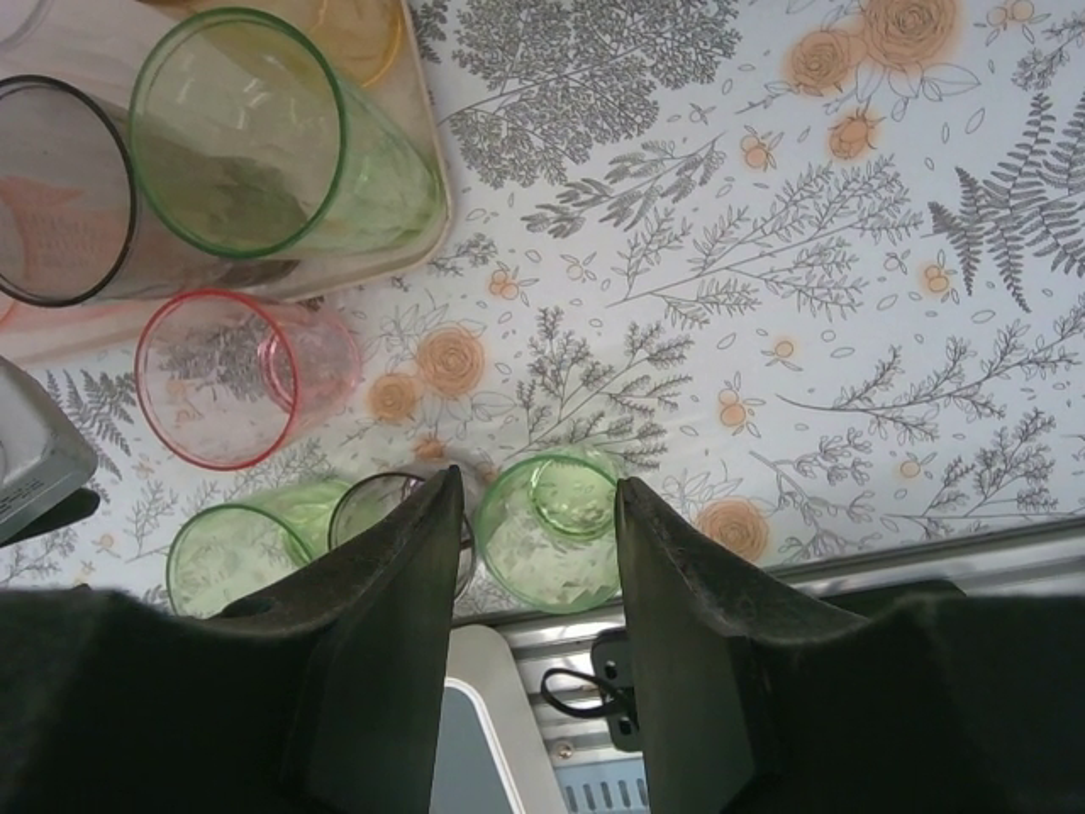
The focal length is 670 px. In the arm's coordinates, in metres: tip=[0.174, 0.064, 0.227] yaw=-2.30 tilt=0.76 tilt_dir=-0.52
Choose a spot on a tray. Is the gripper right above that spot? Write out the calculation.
Tray: pixel (31, 340)
Where the gripper would land: (623, 387)
Error right in the picture: about -0.371 m
Error up in the picture: about 0.022 m
Picture right, in the arm's axes = (cos(yaw), sin(yaw)) = (cos(-2.30), sin(-2.30)) = (-0.666, -0.746)
Picture up, in the arm's axes = (-sin(yaw), cos(yaw)) = (0.746, -0.666)
Move = error right * picture right + error up * picture up = -0.371 * (-0.666, -0.746) + 0.022 * (0.746, -0.666) = (0.263, 0.262) m
Goal = tip + move = (0.174, 0.064) + (0.263, 0.262) = (0.437, 0.326) m
Distance to move = sqrt(0.263^2 + 0.262^2) = 0.371 m
Lined up (within 0.02 m)? 0.371 >= 0.02, so no
